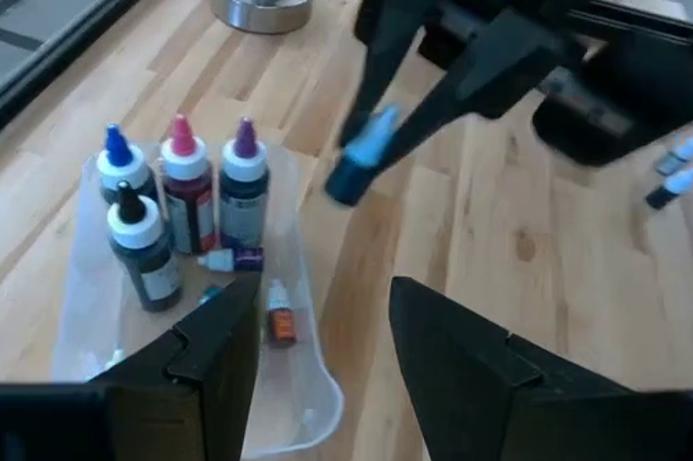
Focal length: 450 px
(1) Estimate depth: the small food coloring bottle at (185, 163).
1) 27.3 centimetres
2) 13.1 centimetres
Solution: 1
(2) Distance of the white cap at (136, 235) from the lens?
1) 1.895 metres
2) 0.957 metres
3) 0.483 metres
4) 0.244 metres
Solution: 4
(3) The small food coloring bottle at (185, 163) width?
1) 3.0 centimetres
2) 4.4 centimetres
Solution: 1
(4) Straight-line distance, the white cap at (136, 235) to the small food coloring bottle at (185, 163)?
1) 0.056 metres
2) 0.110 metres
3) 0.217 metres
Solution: 1
